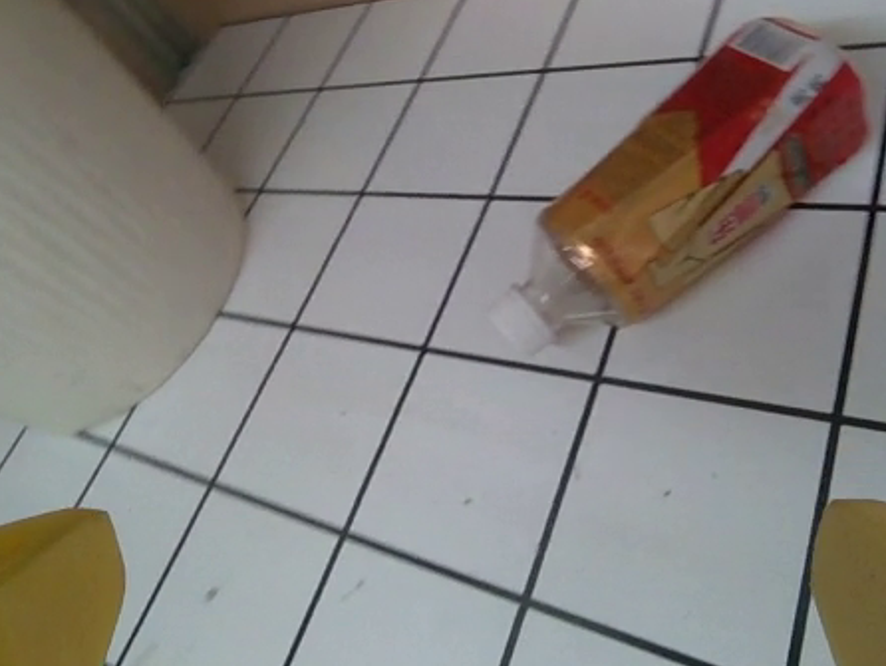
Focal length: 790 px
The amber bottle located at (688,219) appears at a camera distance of 12.6 inches.
